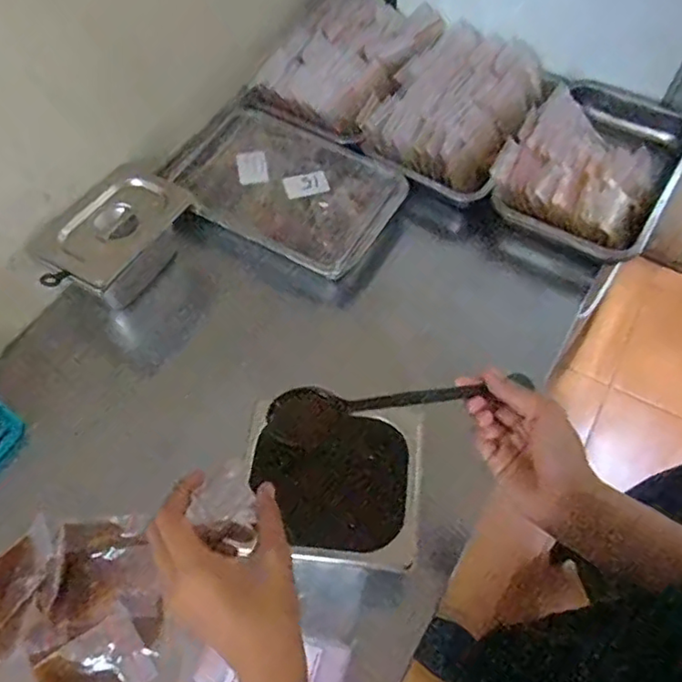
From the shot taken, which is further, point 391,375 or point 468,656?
point 391,375

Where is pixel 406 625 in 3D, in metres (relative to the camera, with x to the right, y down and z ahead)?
(0.070, 0.304, 0.643)

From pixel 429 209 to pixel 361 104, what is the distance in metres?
0.18

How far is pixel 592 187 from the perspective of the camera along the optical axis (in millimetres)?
800

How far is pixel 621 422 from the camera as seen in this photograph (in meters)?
1.51

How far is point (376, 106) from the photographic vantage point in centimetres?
91.9

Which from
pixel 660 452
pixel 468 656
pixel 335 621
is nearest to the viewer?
pixel 468 656

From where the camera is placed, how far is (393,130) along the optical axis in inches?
34.42

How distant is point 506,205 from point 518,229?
0.06m

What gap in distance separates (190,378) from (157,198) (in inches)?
9.58

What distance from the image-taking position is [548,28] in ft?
3.66

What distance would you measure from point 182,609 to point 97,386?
1.568 feet

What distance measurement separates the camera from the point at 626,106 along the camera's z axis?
93.5 cm

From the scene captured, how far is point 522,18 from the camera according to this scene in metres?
1.12

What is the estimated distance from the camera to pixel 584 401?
1.61 metres

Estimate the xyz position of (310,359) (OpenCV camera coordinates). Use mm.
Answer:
(-43, 27, 887)

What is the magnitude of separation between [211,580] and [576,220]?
644 mm

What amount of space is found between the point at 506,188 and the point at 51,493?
2.272 ft

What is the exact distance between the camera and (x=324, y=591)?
0.65 m

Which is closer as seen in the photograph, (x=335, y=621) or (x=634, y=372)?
(x=335, y=621)

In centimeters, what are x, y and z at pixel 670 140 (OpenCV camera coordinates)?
(49.1, -29.8, 92.7)

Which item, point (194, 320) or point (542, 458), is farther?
point (194, 320)

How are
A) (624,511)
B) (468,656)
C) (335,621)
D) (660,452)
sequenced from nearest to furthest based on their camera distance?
(624,511)
(468,656)
(335,621)
(660,452)
